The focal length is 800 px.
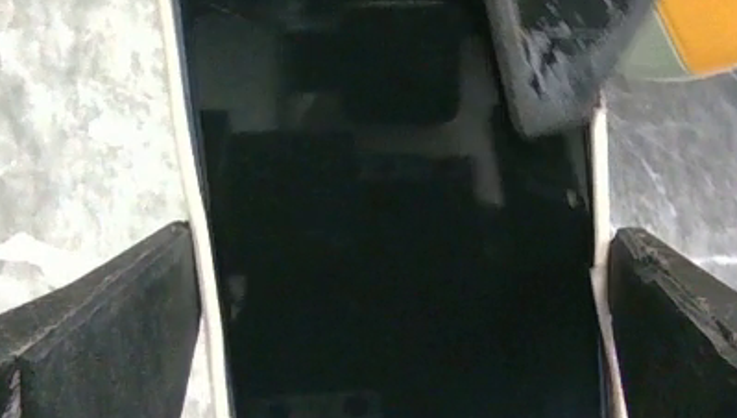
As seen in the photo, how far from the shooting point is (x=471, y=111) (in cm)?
14.2

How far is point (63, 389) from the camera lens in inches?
3.78

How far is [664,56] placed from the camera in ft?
1.268

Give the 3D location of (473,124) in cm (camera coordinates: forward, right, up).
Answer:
(14.2, 1.9, 1.5)

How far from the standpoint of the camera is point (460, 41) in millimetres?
140

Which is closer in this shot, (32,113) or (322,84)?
(322,84)

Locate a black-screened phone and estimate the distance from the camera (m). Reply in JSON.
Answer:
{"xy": [394, 265], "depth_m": 0.147}

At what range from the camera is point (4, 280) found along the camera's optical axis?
0.313 metres

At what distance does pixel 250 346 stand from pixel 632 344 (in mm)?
68

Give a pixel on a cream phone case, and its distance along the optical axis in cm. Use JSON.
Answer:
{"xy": [178, 82], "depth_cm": 14.2}

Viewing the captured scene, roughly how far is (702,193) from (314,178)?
426 millimetres

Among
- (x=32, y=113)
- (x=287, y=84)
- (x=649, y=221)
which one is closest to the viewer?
(x=287, y=84)

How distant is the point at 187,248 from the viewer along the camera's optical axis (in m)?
0.141

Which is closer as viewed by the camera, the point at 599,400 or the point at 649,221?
the point at 599,400

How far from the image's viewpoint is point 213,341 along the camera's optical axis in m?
0.150

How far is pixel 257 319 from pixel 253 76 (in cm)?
4.4

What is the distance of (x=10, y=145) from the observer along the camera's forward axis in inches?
12.80

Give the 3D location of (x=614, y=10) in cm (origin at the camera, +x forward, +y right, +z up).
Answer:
(12.9, 4.1, 3.3)

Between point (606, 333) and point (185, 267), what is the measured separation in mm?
77
